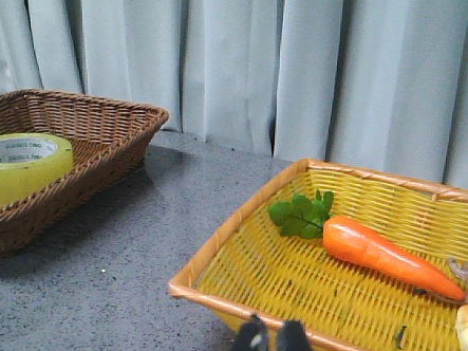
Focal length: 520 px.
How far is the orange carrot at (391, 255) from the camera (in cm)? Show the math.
Physical size: about 12.1 cm
Endpoints: (323, 231), (446, 275)
Size in pixels = sqrt((446 - 323)^2 + (275 - 231)^2) = 131 px
Depth = focal length * physical size / size in pixels = 520 * 12.1 / 131 = 48.0 cm
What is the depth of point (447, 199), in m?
0.535
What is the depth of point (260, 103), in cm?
73.2
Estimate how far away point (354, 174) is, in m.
0.570
